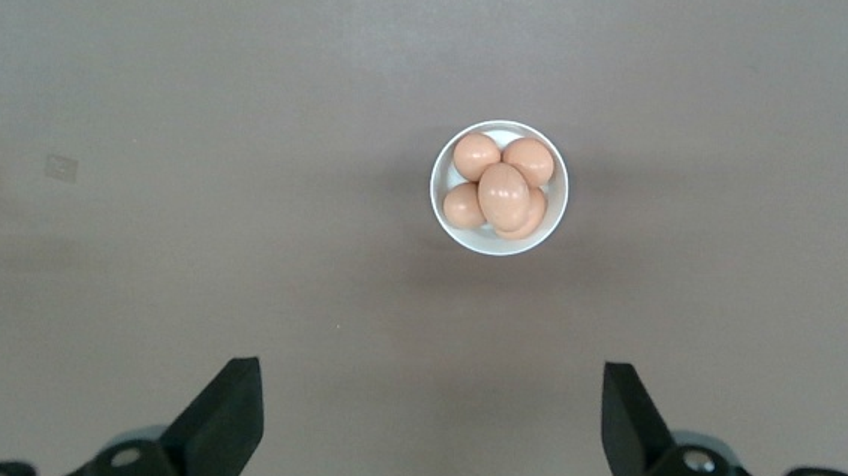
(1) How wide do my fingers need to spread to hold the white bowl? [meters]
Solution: 0.119 meters
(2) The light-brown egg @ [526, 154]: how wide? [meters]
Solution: 0.031 meters
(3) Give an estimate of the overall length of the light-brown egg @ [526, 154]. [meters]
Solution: 0.044 meters
